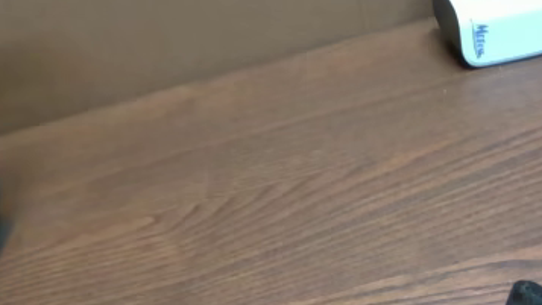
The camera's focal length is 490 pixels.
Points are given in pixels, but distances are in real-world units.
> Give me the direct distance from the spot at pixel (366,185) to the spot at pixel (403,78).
approximately 171 mm
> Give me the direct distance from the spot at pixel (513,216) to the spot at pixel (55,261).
approximately 335 mm
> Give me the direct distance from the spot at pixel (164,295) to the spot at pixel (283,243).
approximately 88 mm
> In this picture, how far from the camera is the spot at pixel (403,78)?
approximately 503 mm
